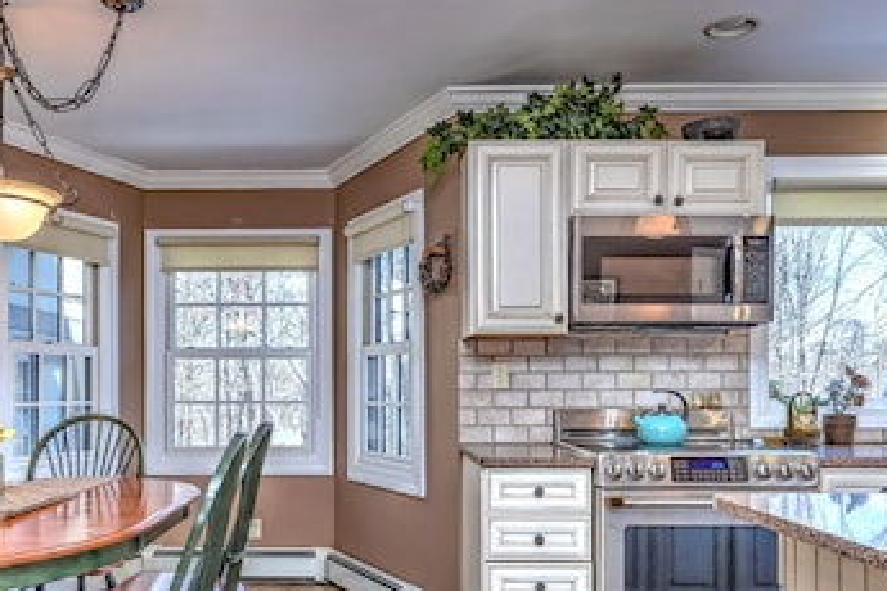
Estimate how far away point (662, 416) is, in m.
2.920
